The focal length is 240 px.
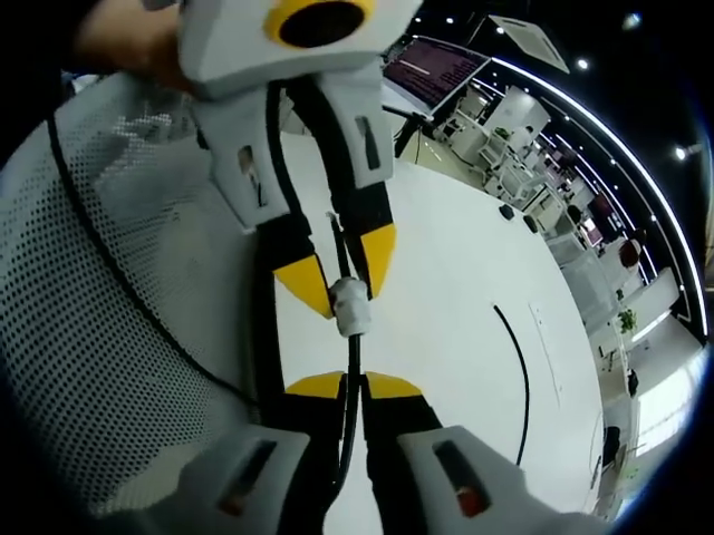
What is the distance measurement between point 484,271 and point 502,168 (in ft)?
10.835

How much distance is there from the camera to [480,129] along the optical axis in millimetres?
3281

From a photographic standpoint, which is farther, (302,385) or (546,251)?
(546,251)

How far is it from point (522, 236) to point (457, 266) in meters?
0.544

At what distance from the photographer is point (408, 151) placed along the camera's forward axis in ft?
9.157

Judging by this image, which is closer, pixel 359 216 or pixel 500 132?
pixel 359 216

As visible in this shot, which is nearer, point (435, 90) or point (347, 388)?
point (347, 388)

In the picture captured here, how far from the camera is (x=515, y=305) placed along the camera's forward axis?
1.441 ft

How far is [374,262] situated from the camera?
12.3 cm

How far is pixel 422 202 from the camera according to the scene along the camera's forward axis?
0.492 metres

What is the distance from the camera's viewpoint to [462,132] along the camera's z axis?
3644 millimetres

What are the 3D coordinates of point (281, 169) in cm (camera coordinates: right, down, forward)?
(-3.2, -4.3, 9.2)

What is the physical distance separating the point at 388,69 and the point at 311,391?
2.930 ft

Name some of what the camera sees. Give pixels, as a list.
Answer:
- thin black cable [353, 348]

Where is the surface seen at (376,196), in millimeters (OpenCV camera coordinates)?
(9, -35, 107)

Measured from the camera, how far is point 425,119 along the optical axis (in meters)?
0.461

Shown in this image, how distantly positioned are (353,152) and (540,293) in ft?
2.369

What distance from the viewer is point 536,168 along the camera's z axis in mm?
3980
